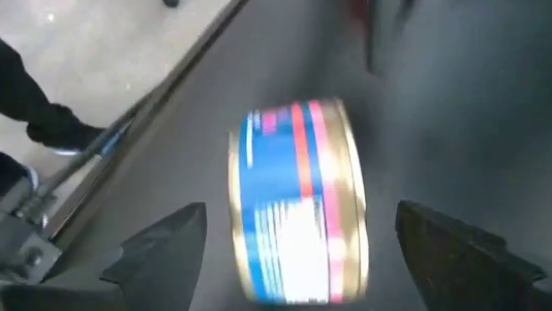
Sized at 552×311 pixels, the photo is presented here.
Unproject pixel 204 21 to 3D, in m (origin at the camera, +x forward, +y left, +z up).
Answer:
(1.277, 0.274, 0.511)

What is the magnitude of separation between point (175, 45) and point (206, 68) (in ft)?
3.639

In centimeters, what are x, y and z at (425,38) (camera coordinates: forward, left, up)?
(23.5, -10.4, 8.2)

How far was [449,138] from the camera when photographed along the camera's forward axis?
0.202 m

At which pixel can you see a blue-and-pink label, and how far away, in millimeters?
[299, 220], 108 millimeters

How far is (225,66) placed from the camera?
0.740ft

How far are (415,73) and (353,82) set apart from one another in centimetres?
4.2

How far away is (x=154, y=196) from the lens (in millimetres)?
188

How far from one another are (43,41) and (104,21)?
23.6 centimetres

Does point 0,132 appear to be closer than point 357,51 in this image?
No

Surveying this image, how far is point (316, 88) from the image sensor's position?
0.218 m

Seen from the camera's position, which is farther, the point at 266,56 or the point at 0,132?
the point at 0,132

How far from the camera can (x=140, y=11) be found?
130.3cm

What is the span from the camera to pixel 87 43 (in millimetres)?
1241

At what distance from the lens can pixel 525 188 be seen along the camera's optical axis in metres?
0.189

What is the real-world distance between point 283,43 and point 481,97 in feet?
0.437

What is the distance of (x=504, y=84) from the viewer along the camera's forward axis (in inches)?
8.61

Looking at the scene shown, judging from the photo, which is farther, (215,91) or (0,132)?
(0,132)
